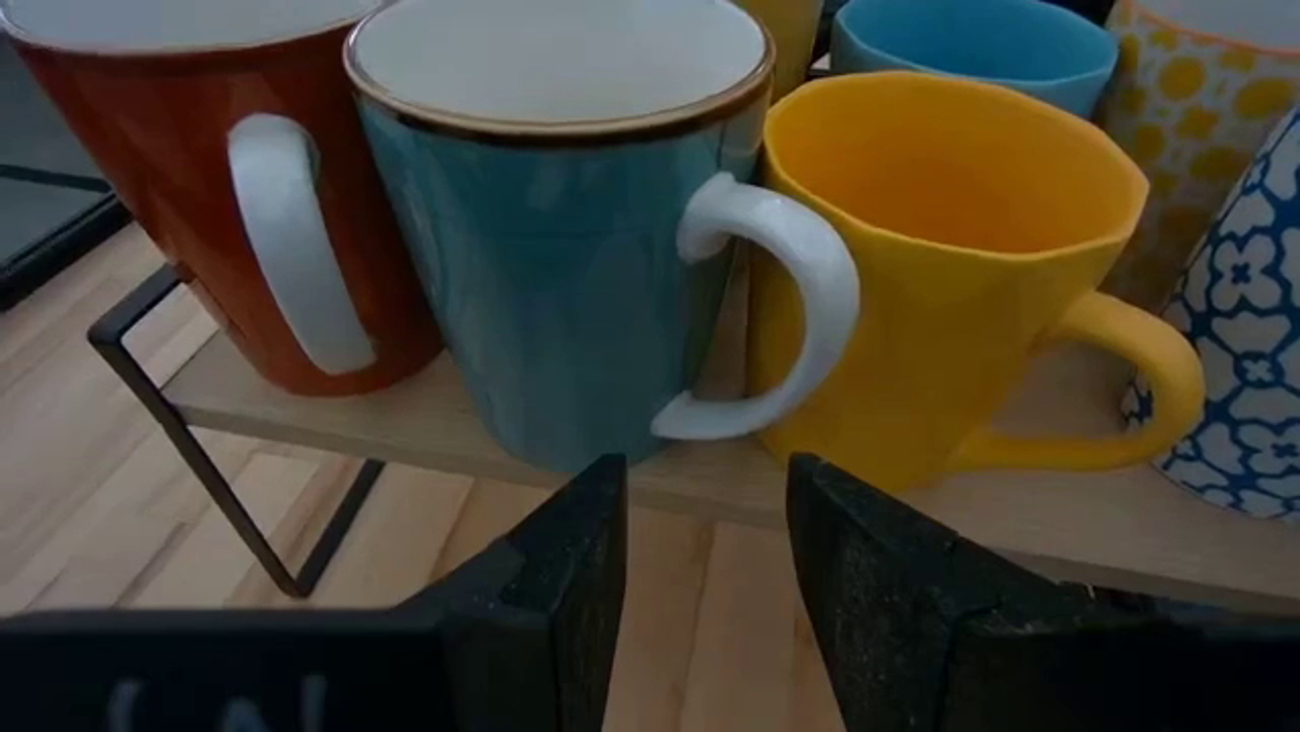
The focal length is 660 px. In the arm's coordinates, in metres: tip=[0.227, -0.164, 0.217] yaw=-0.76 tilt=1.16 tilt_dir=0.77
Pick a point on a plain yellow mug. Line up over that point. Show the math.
Plain yellow mug: at (955, 265)
Going straight down, the gripper lands: below the picture
Error right in the picture: about 0.046 m
Error up in the picture: about 0.039 m
Picture right, in the arm's axes = (cos(yaw), sin(yaw)) = (cos(-0.76), sin(-0.76)) = (0.725, -0.689)
Picture up, in the arm's axes = (-sin(yaw), cos(yaw)) = (0.689, 0.725)
Move = error right * picture right + error up * picture up = 0.046 * (0.725, -0.689) + 0.039 * (0.689, 0.725) = (0.060, -0.003) m
New position = tip + move = (0.227, -0.164) + (0.060, -0.003) = (0.287, -0.167) m
Length of the move = sqrt(0.060^2 + (-0.003)^2) = 0.060 m
Lined up already (within 0.02 m)? 0.060 >= 0.02, so no
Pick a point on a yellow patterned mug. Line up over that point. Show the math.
Yellow patterned mug: at (1199, 102)
Going straight down, the gripper lands: below the picture
Error right in the picture: about 0.155 m
Error up in the picture: about 0.135 m
Picture right, in the arm's axes = (cos(yaw), sin(yaw)) = (cos(-0.76), sin(-0.76)) = (0.725, -0.689)
Picture up, in the arm's axes = (-sin(yaw), cos(yaw)) = (0.689, 0.725)
Move = error right * picture right + error up * picture up = 0.155 * (0.725, -0.689) + 0.135 * (0.689, 0.725) = (0.205, -0.009) m
New position = tip + move = (0.227, -0.164) + (0.205, -0.009) = (0.432, -0.173) m
Length of the move = sqrt(0.205^2 + (-0.009)^2) = 0.205 m
Lined up already (within 0.02 m)? 0.205 >= 0.02, so no
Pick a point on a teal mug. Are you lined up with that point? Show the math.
Teal mug: at (549, 224)
Going straight down, the gripper lands: below the picture
Error right in the picture: about -0.032 m
Error up in the picture: about 0.047 m
Picture right, in the arm's axes = (cos(yaw), sin(yaw)) = (cos(-0.76), sin(-0.76)) = (0.725, -0.689)
Picture up, in the arm's axes = (-sin(yaw), cos(yaw)) = (0.689, 0.725)
Move = error right * picture right + error up * picture up = -0.032 * (0.725, -0.689) + 0.047 * (0.689, 0.725) = (0.009, 0.056) m
New position = tip + move = (0.227, -0.164) + (0.009, 0.056) = (0.236, -0.108) m
Length of the move = sqrt(0.009^2 + 0.056^2) = 0.057 m
Lined up (within 0.02 m)? 0.057 >= 0.02, so no
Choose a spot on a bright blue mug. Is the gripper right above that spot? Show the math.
Bright blue mug: at (976, 49)
Going straight down, the gripper lands: below the picture
Error right in the picture: about 0.103 m
Error up in the picture: about 0.183 m
Picture right, in the arm's axes = (cos(yaw), sin(yaw)) = (cos(-0.76), sin(-0.76)) = (0.725, -0.689)
Picture up, in the arm's axes = (-sin(yaw), cos(yaw)) = (0.689, 0.725)
Move = error right * picture right + error up * picture up = 0.103 * (0.725, -0.689) + 0.183 * (0.689, 0.725) = (0.201, 0.062) m
New position = tip + move = (0.227, -0.164) + (0.201, 0.062) = (0.428, -0.102) m
Length of the move = sqrt(0.201^2 + 0.062^2) = 0.210 m
Lined up (within 0.02 m)? 0.210 >= 0.02, so no
